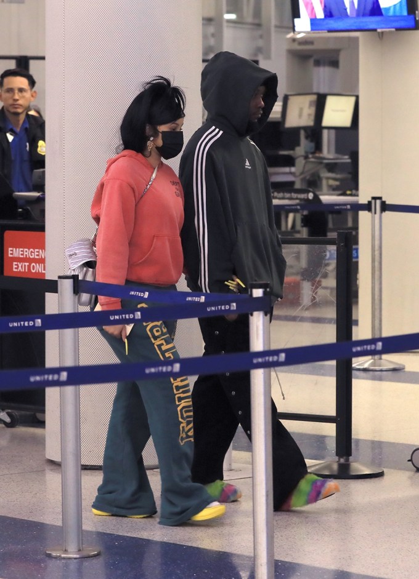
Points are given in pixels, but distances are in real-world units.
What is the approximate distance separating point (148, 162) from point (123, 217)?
1.17 feet

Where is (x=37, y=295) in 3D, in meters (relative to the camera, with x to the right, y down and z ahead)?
(-0.90, 0.03, 10.87)

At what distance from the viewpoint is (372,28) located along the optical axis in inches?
575

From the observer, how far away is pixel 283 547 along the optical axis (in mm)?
6827

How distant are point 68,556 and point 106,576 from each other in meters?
0.35

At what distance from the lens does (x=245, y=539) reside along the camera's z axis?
697 centimetres

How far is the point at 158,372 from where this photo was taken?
5081mm

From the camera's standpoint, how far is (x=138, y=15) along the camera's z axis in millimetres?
8570

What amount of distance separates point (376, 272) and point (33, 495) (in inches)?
240

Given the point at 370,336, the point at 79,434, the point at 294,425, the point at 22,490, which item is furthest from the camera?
the point at 370,336

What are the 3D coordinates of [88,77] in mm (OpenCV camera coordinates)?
(-505, -887, 8599)

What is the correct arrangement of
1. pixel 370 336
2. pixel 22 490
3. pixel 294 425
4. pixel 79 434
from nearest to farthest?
1. pixel 79 434
2. pixel 22 490
3. pixel 294 425
4. pixel 370 336

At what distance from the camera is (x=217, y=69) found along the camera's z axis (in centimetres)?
743

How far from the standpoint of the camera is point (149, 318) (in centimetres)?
588

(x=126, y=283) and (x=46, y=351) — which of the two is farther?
(x=46, y=351)

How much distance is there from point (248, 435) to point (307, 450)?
2.19 meters

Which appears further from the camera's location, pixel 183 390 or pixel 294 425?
pixel 294 425

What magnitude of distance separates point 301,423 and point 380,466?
1863 mm

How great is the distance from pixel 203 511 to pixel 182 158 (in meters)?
1.27

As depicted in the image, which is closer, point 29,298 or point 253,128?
point 253,128

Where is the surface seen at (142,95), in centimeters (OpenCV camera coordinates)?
(-23, -67, 709)

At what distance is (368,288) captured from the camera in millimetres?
14865

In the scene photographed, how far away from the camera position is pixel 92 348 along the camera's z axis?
879 cm
